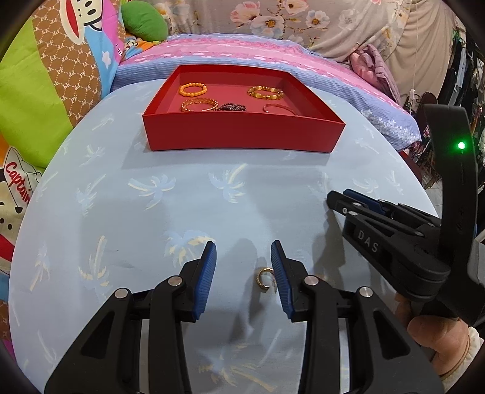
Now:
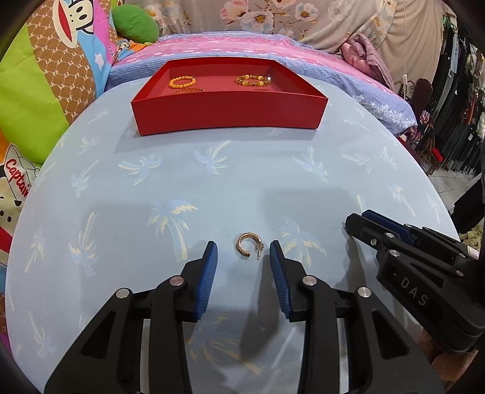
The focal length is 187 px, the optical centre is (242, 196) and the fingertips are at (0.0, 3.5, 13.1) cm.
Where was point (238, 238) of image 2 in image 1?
[257, 272]
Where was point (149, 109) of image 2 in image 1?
[162, 125]
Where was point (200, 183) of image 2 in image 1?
[217, 212]
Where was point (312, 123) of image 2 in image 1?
[327, 147]
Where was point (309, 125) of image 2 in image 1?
[323, 149]
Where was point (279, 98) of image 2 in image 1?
[299, 123]
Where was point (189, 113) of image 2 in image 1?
[205, 132]
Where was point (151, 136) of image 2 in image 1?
[162, 152]
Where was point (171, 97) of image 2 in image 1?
[184, 114]
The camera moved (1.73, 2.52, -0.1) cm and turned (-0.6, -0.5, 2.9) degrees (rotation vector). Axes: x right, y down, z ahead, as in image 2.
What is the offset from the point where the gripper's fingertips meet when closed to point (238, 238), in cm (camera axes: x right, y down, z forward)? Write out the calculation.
Match in image 1: (257, 272)
Lens distortion: too large to triangulate
Depth by eye ≈ 13.5 cm
Right of the camera = (x - centre x) · depth / focal length = (238 - 242) · 13.5 / 187 = -0.3 cm
Down from the camera = (y - centre y) · depth / focal length = (238 - 196) · 13.5 / 187 = 3.0 cm
From the fingertips = (right, down, depth) - fingertips = (-0.3, 3.0, 13.5) - (0.0, 3.5, 13.1) = (-0.3, -0.5, 0.4) cm
Would the fingertips close on that exact spot? maybe
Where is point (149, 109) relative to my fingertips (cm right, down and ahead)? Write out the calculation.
Match in image 1: (162, 125)
Lens distortion: too large to triangulate
Depth by eye ≈ 17.4 cm
Right of the camera ≈ -10.4 cm
Down from the camera ≈ -9.7 cm
From the fingertips = (right, down, depth) - fingertips = (-10.4, -9.7, 17.4) - (0.0, 3.5, 13.1) = (-10.4, -13.2, 4.3) cm
Would the fingertips close on that exact spot? no
